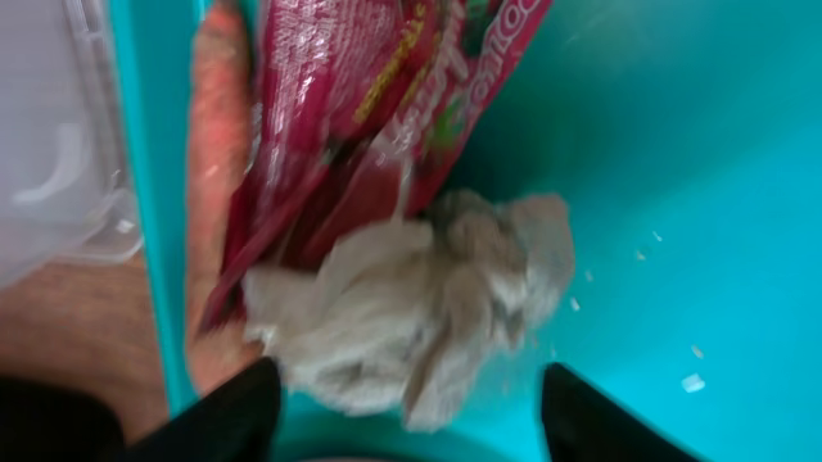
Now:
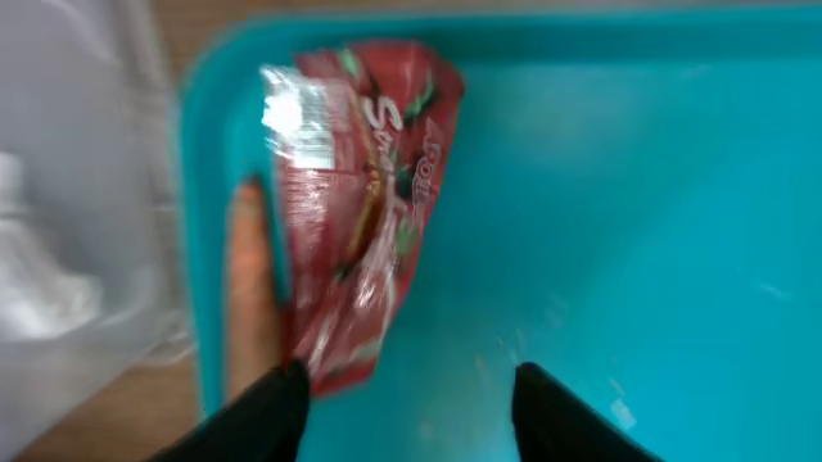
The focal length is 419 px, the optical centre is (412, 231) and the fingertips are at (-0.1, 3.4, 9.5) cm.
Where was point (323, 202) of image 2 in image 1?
[322, 40]
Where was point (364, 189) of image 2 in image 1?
[396, 31]
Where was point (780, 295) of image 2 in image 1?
out of view
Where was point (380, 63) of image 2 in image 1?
out of view
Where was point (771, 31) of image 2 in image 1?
out of view
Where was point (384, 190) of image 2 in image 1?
[433, 36]
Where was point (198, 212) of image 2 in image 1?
[141, 47]
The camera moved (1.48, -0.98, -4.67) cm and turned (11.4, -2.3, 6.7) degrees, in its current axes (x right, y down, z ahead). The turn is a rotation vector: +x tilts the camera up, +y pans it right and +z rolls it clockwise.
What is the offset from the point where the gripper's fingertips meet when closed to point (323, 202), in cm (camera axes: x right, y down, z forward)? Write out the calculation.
In image 1: (322, 40)
Lens distortion: small
Corrected for the turn = (322, 40) rotated by (-11.4, 2.3, -6.7) degrees = (329, 144)
Disparity in y = 144 - 202 = -58 px
Pixels from centre = 144 - 231 = -87 px
Depth = (focal length * move down - pixels from centre * move ahead) / disparity = (419 * (-0.98) - (-87) * (-4.67)) / (-58) = (-410.62 - 406.29) / (-58) = -816.91 / (-58) = 14.1 cm
Right of the camera = (x - centre x) * depth / focal length = (323 - 412) * 14.1 / 419 = -3.0 cm
Down from the camera = (y - centre y) * depth / focal length = (202 - 231) * 14.1 / 419 = -1.0 cm
From the fingertips = (right, down, depth) - fingertips = (-3.0, -1.0, 14.1) - (-0.1, 3.4, 9.5) = (-2.9, -4.4, 4.6) cm
Between the fingers? no
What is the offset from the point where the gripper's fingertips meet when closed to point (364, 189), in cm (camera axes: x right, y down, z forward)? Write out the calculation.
In image 1: (396, 31)
Lens distortion: small
Corrected for the turn = (396, 31) rotated by (-11.4, 2.3, -6.7) degrees = (396, 128)
Disparity in y = 128 - 189 = -61 px
Pixels from centre = 128 - 231 = -103 px
Depth = (focal length * move down - pixels from centre * move ahead) / disparity = (419 * (-0.98) - (-103) * (-4.67)) / (-61) = (-410.62 - 481.01) / (-61) = -891.63 / (-61) = 14.6 cm
Right of the camera = (x - centre x) * depth / focal length = (364 - 412) * 14.6 / 419 = -1.7 cm
Down from the camera = (y - centre y) * depth / focal length = (189 - 231) * 14.6 / 419 = -1.5 cm
From the fingertips = (right, down, depth) - fingertips = (-1.7, -1.5, 14.6) - (-0.1, 3.4, 9.5) = (-1.6, -4.9, 5.1) cm
Between the fingers? no
